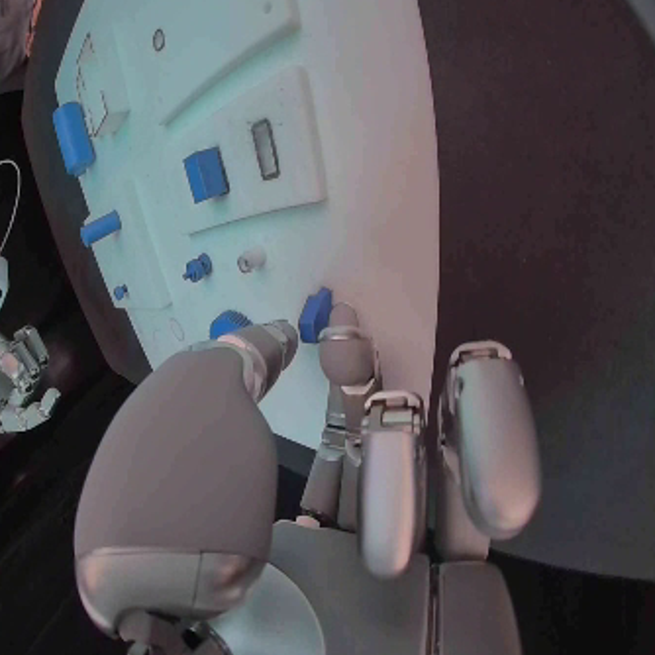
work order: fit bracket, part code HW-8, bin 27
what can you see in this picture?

a grey robot hand, part of another robot hand, a pale table, white boards with cutouts, and several blue parts including a block, cylinders and a gear.

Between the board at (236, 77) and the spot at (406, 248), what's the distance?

around 11.4 cm

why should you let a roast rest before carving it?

resting lets the juices settle so less of them runs out when you slice it.

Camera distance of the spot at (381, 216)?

around 12.4 cm

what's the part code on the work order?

it's HW-8.

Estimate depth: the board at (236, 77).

around 11.7 cm

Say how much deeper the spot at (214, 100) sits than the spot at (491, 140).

around 3.6 cm

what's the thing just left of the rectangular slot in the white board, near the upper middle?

it's a blue rectangular block.

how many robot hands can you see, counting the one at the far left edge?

there are two robot hands in view.

